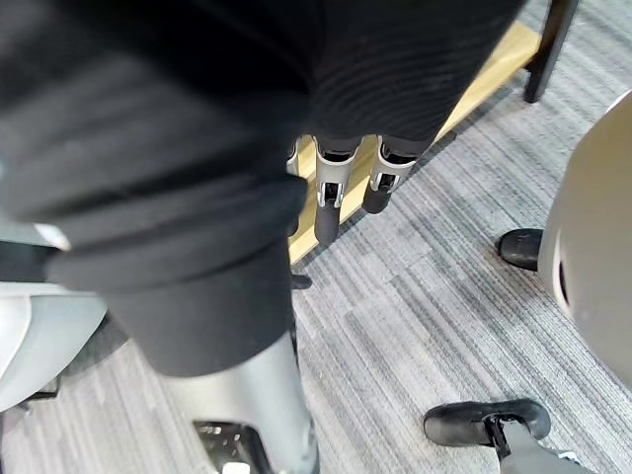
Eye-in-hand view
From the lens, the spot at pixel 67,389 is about 0.985 metres away.
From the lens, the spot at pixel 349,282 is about 0.591 metres away.
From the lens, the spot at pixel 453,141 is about 0.535 metres away.
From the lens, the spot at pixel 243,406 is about 0.062 metres away.
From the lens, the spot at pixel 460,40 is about 0.046 metres away.
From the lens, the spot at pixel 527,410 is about 0.435 metres away.
